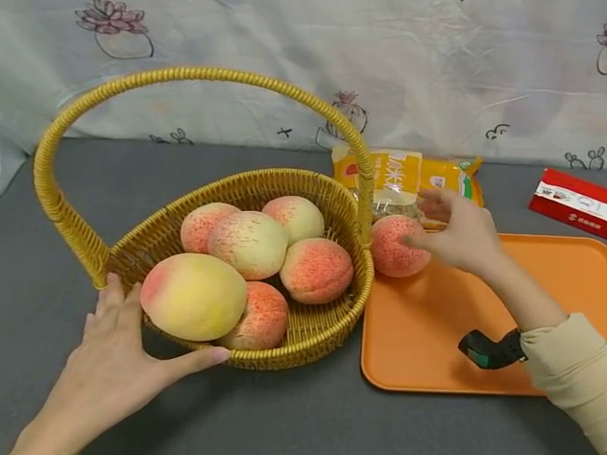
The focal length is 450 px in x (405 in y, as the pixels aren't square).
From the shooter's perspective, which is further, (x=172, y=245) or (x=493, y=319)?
(x=172, y=245)

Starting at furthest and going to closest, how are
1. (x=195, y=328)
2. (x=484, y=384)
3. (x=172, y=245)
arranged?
1. (x=172, y=245)
2. (x=484, y=384)
3. (x=195, y=328)

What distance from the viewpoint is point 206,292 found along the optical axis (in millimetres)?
367

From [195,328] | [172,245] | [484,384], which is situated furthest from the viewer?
[172,245]

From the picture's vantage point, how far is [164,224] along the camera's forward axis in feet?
1.691

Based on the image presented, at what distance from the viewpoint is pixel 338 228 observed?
0.549 m

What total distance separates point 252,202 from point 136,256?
0.141 m

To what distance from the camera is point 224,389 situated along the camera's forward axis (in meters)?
0.454

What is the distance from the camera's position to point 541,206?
0.553m

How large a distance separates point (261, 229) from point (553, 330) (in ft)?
0.898

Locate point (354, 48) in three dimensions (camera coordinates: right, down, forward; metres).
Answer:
(0.062, -0.244, 0.547)

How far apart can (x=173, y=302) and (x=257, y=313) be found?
0.077m

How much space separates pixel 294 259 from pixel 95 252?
172 mm

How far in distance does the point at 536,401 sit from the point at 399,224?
0.240m

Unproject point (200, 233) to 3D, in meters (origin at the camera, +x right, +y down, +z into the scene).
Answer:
(-0.103, 0.007, 0.488)

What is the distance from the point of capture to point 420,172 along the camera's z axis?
1.929ft

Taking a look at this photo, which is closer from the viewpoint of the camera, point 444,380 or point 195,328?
point 195,328

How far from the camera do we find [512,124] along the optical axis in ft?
1.945

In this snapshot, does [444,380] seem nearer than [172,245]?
Yes

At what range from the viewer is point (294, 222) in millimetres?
492

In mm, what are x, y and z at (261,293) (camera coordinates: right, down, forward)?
(-38, 68, 430)

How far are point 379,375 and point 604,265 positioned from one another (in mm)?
314

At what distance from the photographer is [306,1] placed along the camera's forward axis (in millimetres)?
505
